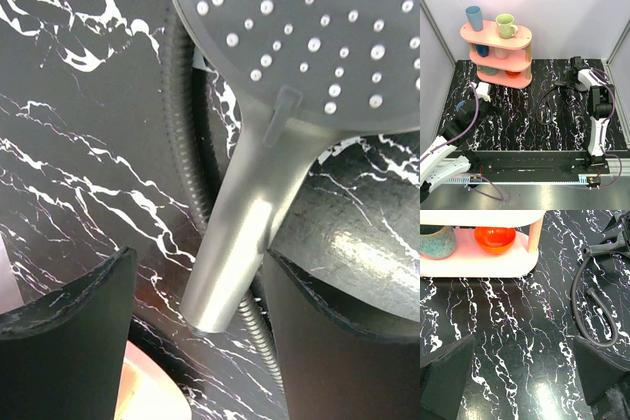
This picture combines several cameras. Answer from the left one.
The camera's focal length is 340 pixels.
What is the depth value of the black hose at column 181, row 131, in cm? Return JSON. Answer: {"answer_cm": 16.1}
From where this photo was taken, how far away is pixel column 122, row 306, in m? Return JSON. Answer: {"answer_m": 0.125}
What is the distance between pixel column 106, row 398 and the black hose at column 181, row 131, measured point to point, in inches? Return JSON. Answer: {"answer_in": 4.4}
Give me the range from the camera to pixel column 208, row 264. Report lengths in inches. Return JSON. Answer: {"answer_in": 6.5}
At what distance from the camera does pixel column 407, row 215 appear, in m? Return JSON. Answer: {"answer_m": 0.141}
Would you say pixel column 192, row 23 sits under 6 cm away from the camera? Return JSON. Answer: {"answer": false}
